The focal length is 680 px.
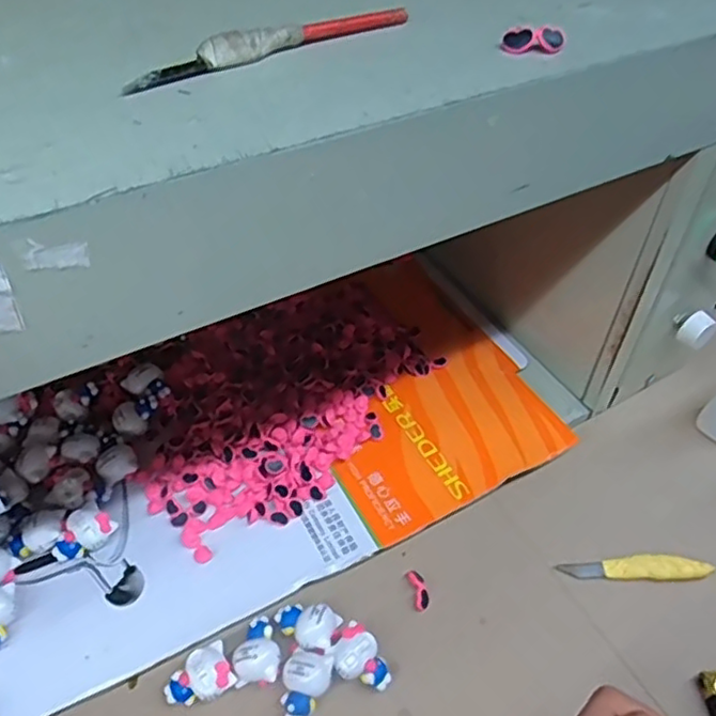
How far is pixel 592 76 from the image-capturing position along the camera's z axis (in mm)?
262

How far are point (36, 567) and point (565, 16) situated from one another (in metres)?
0.40

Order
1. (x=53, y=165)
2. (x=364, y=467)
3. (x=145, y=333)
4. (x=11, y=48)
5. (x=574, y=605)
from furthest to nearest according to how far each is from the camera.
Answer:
(x=364, y=467)
(x=574, y=605)
(x=11, y=48)
(x=145, y=333)
(x=53, y=165)

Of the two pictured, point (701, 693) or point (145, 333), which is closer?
point (145, 333)

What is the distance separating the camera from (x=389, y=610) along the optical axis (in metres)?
0.40

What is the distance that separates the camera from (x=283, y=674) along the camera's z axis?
35.8 cm

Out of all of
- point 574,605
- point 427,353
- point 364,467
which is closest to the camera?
point 574,605

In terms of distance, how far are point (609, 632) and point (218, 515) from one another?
0.791 ft

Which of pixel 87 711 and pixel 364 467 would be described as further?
pixel 364 467

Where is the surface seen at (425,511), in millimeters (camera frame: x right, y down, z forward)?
(43, 96, 428)

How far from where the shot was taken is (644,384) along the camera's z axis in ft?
1.72

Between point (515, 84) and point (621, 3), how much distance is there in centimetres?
9.9

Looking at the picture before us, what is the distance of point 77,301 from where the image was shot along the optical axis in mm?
210

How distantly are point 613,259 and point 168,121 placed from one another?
28.4 centimetres

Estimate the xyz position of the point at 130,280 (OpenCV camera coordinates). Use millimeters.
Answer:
(-72, -25, 216)

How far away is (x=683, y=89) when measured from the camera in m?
0.30

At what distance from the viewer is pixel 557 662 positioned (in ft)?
1.26

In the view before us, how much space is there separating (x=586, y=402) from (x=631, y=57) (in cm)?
28.1

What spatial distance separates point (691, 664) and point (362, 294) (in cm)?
33.6

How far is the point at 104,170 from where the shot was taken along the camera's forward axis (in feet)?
0.66

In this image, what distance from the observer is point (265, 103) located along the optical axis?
232mm

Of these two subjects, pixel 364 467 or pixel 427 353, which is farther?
pixel 427 353

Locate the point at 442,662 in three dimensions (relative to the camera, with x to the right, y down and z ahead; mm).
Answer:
(47, 169, 379)
